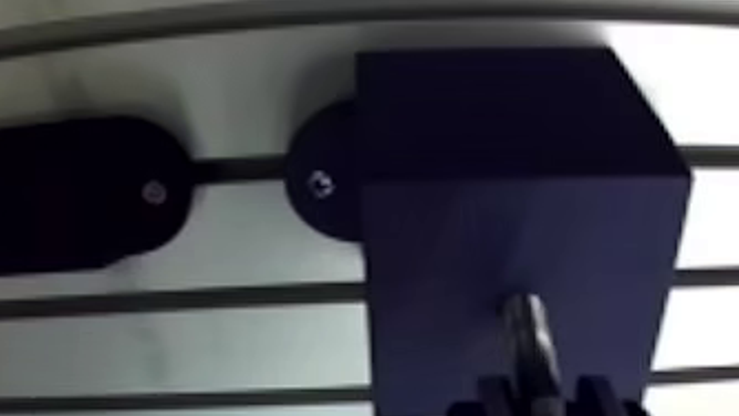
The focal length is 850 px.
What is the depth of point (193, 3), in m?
0.21
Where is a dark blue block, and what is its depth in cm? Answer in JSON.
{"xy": [512, 213], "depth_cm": 18.4}
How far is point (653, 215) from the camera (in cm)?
18.5
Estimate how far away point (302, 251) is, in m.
0.28
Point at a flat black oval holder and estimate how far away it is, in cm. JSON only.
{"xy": [36, 193], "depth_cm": 23.7}
